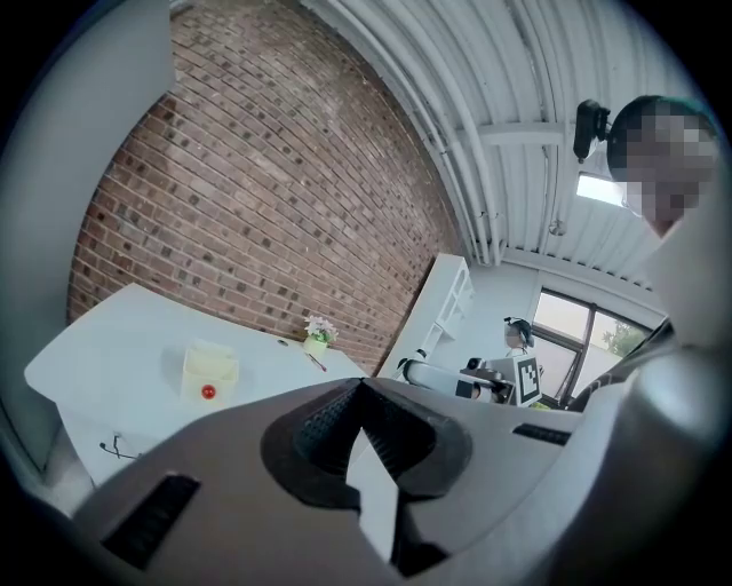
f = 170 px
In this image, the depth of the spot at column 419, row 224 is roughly 1399 mm.
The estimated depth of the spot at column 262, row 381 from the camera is 460 mm.
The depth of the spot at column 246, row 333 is 675 mm.
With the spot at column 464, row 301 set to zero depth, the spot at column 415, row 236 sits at -411 mm.
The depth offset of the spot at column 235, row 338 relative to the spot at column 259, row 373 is 99 mm.
